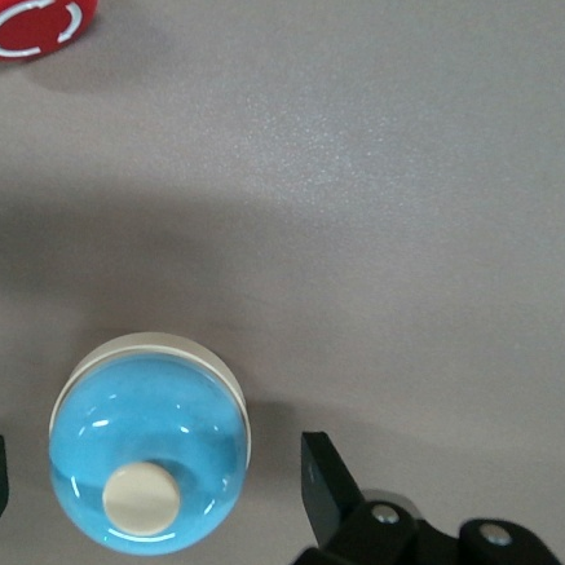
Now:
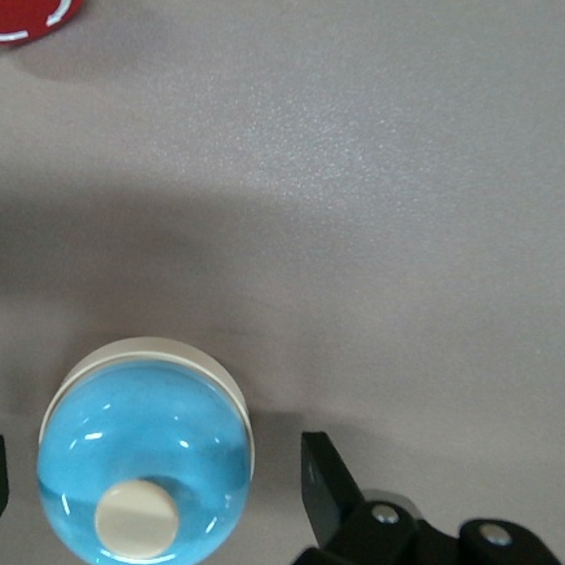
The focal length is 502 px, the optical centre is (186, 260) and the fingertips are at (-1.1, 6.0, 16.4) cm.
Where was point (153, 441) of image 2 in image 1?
[156, 427]
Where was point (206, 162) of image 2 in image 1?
[205, 168]
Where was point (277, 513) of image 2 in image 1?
[272, 498]
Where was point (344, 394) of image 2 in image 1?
[335, 386]
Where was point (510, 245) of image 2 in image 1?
[490, 246]
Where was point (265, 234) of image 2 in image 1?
[261, 236]
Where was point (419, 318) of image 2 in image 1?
[405, 315]
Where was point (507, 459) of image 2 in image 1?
[490, 447]
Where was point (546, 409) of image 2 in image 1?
[525, 400]
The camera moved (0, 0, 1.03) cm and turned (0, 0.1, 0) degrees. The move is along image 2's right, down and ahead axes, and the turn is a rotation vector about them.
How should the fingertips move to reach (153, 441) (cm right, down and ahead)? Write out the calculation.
Match in image 1: (156, 427)
Lens distortion: small
Corrected for the turn = (156, 427) rotated by (0, -0.1, 0) degrees = (155, 427)
Parallax in y = 427 - 441 = -14 px
Pixels from centre = 427 - 260 = 167 px
Depth = (focal length × move down - pixels from centre × move ahead) / parallax = (502 × 0 - 167 × 1.03) / (-14) = (0 - 172.01) / (-14) = -172.01 / (-14) = 12.3 cm
Right of the camera = (x - centre x) × depth / focal length = (153 - 186) × 12.3 / 502 = -0.8 cm
Down from the camera = (y - centre y) × depth / focal length = (441 - 260) × 12.3 / 502 = 4.4 cm
Offset = (right, down, depth) - fingertips = (-0.8, 4.4, 12.3) - (-1.1, 6.0, 16.4) = (0.3, -1.6, -4.1) cm
Between the fingers? no
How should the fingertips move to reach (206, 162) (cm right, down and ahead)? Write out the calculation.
Match in image 1: (205, 168)
Lens distortion: small
Corrected for the turn = (205, 168) rotated by (0, -0.1, 0) degrees = (204, 168)
Parallax in y = 168 - 162 = 6 px, too small to triangulate
Depth ≈ 14.5 cm
Right of the camera = (x - centre x) × depth / focal length = (206 - 186) × 14.5 / 502 = 0.6 cm
Down from the camera = (y - centre y) × depth / focal length = (162 - 260) × 14.5 / 502 = -2.8 cm
Offset = (right, down, depth) - fingertips = (0.6, -2.8, 14.5) - (-1.1, 6.0, 16.4) = (1.7, -8.8, -1.9) cm
Between the fingers? no
